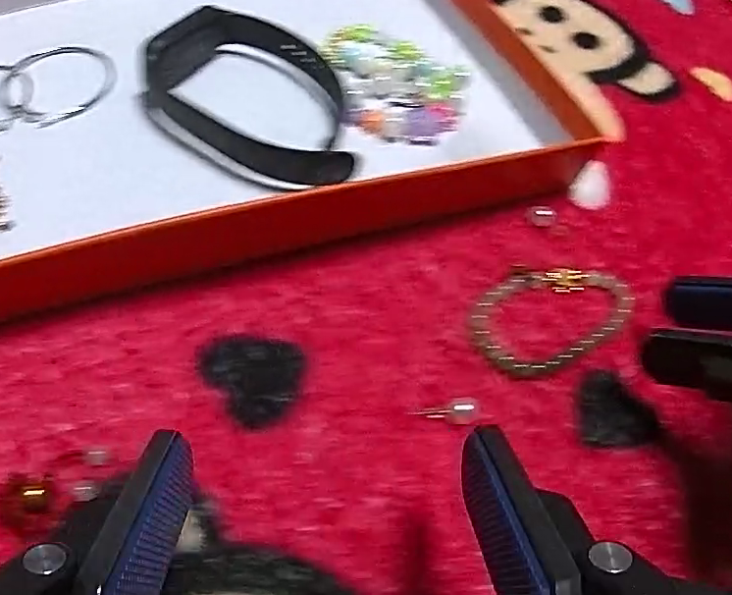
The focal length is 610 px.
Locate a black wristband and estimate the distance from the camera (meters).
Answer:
(242, 109), 0.230 meters

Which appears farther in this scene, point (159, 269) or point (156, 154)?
point (156, 154)

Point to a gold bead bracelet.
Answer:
(550, 322)

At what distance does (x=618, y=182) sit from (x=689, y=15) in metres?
0.231

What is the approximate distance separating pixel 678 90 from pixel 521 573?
0.312 meters

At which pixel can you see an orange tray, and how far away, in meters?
[179, 253], 0.172 meters

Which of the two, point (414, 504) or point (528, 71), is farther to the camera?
point (528, 71)

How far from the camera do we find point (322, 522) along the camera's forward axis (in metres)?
0.151

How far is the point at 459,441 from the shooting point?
172 mm

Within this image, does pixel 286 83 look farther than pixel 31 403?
Yes

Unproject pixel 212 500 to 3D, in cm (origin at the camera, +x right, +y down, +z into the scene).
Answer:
(-4.0, 5.4, 14.9)

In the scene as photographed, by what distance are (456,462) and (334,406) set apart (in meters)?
0.039

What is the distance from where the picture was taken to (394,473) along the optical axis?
163mm

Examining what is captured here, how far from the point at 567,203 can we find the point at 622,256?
0.032 m

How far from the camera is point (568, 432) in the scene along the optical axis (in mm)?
179

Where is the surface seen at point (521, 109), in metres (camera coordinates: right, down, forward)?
(0.072, -0.085, 0.260)

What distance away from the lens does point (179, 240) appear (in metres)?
0.166

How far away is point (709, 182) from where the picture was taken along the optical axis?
0.856 ft

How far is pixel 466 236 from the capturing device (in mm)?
219

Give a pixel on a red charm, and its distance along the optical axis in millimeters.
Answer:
(26,499), 128 millimeters

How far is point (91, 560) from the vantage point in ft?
0.249

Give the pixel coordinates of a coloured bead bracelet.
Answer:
[399,86]
